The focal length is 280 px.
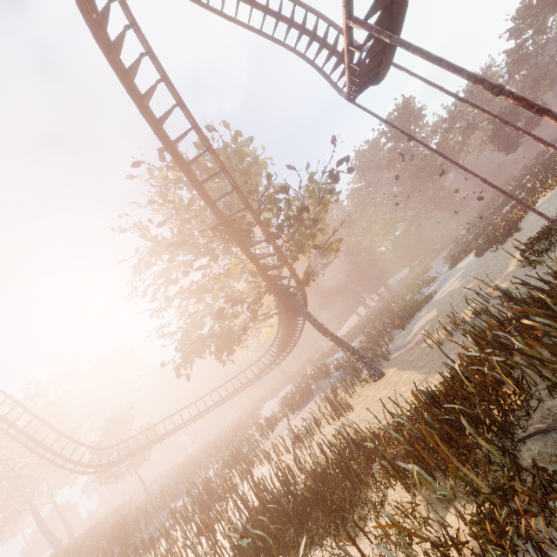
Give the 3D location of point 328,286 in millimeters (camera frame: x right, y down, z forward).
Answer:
(10478, 1731, 58312)

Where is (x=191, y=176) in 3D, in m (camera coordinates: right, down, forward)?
(-3.66, -4.28, 11.65)

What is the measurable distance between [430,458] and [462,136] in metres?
61.0

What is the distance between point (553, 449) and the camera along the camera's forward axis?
195 inches

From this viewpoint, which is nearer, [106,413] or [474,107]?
[474,107]

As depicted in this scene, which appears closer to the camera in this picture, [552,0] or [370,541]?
[370,541]

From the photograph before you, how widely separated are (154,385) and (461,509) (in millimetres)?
73986

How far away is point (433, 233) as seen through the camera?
3083 inches

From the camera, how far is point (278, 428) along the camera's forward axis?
2127 centimetres

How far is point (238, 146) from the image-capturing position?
17172 mm

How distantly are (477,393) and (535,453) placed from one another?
2.15 metres

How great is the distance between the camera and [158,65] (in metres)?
10.0

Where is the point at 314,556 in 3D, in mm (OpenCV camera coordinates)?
(892, 6868, 6879)

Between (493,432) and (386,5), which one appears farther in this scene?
(386,5)

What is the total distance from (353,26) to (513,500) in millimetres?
10076

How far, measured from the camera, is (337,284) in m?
56.8

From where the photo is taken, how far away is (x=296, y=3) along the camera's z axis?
16.3 metres

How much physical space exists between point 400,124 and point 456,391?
201 ft

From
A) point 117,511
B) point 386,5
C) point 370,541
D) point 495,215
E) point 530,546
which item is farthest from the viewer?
point 117,511

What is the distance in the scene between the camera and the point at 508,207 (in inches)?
1173

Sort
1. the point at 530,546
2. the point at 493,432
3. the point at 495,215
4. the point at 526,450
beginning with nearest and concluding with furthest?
the point at 530,546, the point at 526,450, the point at 493,432, the point at 495,215

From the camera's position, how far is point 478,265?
20.3m

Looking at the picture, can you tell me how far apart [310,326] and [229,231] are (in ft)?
167
